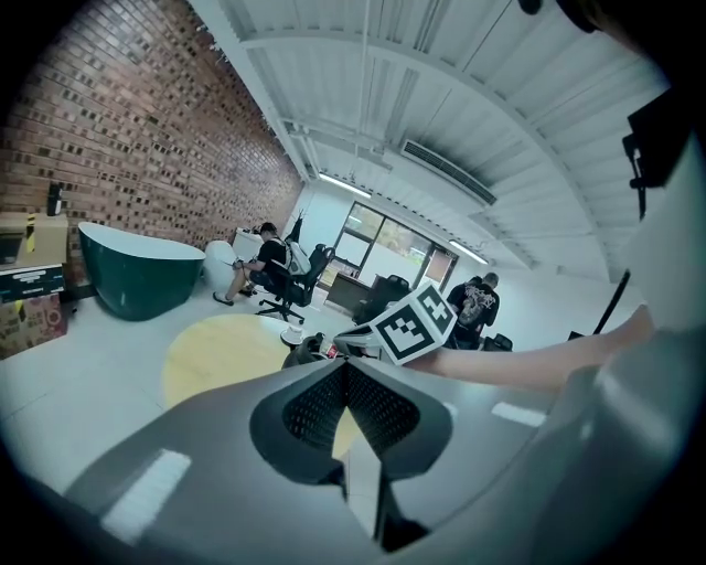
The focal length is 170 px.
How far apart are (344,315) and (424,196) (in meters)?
3.027

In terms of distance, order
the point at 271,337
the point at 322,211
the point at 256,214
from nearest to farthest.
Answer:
the point at 271,337 < the point at 256,214 < the point at 322,211

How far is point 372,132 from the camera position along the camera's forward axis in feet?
6.407

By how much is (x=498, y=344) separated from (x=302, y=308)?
309.3 cm

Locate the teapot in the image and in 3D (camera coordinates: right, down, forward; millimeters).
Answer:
(299, 352), at (-103, 142, 306)

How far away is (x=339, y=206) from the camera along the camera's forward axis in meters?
4.342

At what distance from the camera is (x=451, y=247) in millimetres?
4455

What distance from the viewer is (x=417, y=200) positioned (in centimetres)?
340.3

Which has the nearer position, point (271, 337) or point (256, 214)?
point (271, 337)

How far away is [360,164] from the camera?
301.5 centimetres

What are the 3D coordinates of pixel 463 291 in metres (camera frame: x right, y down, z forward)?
(1.547, 0.156, 2.048)

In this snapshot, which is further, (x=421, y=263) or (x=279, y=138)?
(x=421, y=263)

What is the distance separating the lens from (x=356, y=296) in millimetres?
3445

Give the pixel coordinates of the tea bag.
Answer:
(329,350)

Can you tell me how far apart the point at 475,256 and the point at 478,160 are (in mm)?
2670

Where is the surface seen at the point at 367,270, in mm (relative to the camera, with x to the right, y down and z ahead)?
(451, -270, 4602)

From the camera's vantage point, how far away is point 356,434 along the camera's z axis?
13.29 inches

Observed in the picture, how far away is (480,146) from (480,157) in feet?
0.586

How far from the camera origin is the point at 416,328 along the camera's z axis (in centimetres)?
17.5
